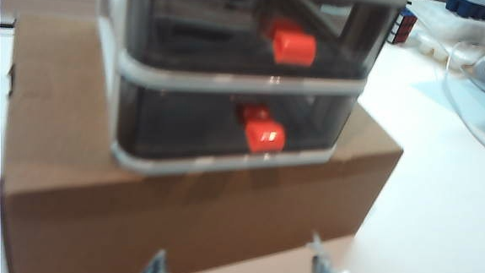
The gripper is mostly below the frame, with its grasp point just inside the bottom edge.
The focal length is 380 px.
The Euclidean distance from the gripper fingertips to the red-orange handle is 10.0 cm.
